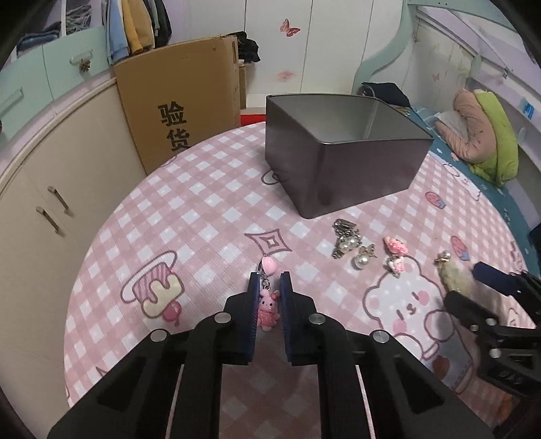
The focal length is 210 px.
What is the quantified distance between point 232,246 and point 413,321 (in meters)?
0.14

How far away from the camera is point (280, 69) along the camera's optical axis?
109.4 cm

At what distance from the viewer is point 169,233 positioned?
0.15 meters

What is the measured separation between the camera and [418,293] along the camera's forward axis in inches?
4.89

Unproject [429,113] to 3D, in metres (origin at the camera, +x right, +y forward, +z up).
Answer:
(1.234, 1.105, 0.882)

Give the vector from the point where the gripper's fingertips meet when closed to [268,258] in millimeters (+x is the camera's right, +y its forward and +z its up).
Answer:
(-2, 8, 14)

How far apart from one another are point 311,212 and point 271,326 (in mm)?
88

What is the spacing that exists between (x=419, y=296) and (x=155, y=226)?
0.711 feet

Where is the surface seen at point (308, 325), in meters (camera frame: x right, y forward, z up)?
(0.014, 0.074, -0.038)

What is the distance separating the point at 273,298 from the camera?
0.401 feet

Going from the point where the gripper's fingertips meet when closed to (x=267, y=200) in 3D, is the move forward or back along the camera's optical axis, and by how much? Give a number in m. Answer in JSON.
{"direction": "forward", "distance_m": 0.043}

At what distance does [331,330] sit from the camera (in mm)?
70

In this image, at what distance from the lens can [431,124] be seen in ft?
3.49

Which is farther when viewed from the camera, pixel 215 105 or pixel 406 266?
pixel 215 105

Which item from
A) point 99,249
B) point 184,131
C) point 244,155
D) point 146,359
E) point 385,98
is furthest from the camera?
point 385,98

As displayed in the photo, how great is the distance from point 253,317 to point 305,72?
151.0cm

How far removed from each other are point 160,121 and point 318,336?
0.87m

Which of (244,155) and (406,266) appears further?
(244,155)

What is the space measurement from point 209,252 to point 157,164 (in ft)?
2.90

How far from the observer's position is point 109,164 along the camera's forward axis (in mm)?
580

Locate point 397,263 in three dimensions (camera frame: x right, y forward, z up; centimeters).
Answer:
(9.2, 13.2, -2.7)

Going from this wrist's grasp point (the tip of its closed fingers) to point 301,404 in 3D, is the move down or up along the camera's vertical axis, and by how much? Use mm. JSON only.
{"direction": "down", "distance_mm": 64}

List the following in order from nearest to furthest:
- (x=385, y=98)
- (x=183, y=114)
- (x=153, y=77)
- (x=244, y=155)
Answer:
(x=244, y=155)
(x=153, y=77)
(x=183, y=114)
(x=385, y=98)

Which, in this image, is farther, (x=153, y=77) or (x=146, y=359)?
(x=153, y=77)

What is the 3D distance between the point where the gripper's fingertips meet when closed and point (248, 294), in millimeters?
35

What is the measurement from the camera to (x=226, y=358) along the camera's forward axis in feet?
0.21

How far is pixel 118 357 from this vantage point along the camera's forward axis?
88mm
